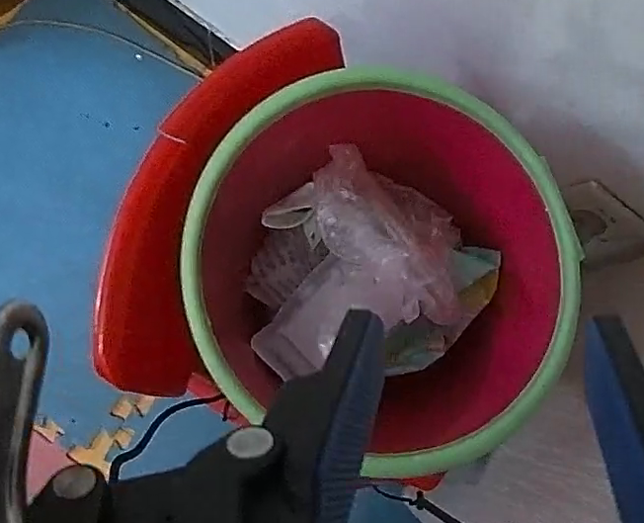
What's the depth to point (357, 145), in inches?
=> I'd estimate 17.3 inches.
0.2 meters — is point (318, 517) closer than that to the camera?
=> Yes
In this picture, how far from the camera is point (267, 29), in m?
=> Approximately 0.651 meters.
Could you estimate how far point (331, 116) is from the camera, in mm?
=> The camera is 397 millimeters from point (331, 116).
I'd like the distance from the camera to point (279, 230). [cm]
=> Depth: 46.5 centimeters.
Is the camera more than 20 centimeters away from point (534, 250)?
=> Yes
